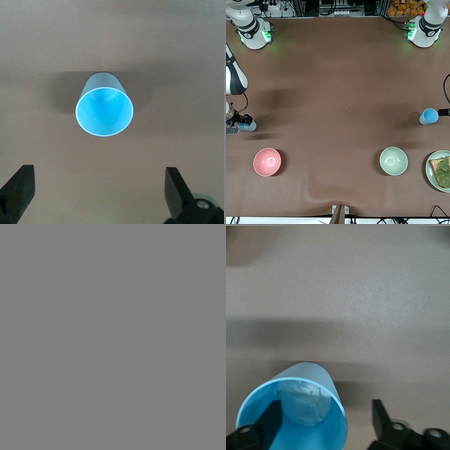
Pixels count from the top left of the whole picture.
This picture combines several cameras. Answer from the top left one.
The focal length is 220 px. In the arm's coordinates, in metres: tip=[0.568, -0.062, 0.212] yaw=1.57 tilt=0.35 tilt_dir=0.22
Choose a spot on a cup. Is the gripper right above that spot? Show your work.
Cup: pixel (104, 107)
Going straight down, the gripper lands at: (96, 78)
Offset right in the picture: about 0.011 m
Offset up in the picture: about -0.048 m
Picture right, in the arm's axes = (cos(yaw), sin(yaw)) = (cos(1.57), sin(1.57)) = (0.001, 1.000)
Picture up, in the arm's axes = (-sin(yaw), cos(yaw)) = (-1.000, 0.001)
Move = offset right * picture right + offset up * picture up = 0.011 * (0.001, 1.000) + (-0.048) * (-1.000, 0.001) = (0.048, 0.011) m
New position = tip + move = (0.568, -0.062) + (0.048, 0.011) = (0.616, -0.051) m
Distance to move = sqrt(0.048^2 + 0.011^2) = 0.049 m
Lined up (within 0.02 m)? 0.049 >= 0.02, so no
